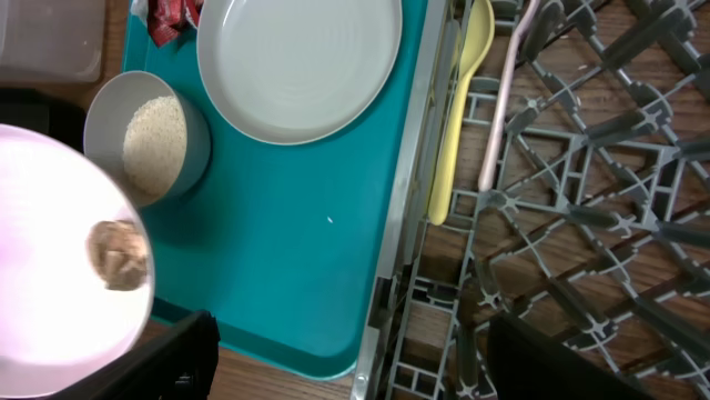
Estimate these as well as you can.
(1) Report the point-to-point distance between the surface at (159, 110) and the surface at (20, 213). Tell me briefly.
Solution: Roughly 5.7 inches in a straight line.
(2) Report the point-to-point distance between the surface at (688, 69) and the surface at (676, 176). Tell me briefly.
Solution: Roughly 2.8 inches in a straight line.
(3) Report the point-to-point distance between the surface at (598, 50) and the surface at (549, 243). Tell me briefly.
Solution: Roughly 5.4 inches in a straight line.
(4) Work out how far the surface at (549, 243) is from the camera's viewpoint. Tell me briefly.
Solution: Approximately 10.4 inches.
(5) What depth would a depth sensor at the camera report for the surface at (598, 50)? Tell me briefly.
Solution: The depth is 9.5 inches.
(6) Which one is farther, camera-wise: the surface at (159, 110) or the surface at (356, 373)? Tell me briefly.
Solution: The surface at (159, 110) is further.
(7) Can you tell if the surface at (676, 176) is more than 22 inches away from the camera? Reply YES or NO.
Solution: NO
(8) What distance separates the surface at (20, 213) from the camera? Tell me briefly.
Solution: Around 10.0 inches.
